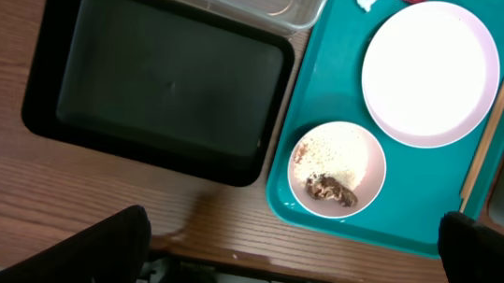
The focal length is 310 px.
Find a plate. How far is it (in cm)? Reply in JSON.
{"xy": [430, 76], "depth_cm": 40.4}
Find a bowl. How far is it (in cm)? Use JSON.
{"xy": [326, 208], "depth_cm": 38.4}
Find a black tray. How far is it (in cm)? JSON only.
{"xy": [158, 77], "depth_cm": 37.2}
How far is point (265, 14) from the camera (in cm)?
27.9
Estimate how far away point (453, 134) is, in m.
0.413
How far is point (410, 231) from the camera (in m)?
0.436
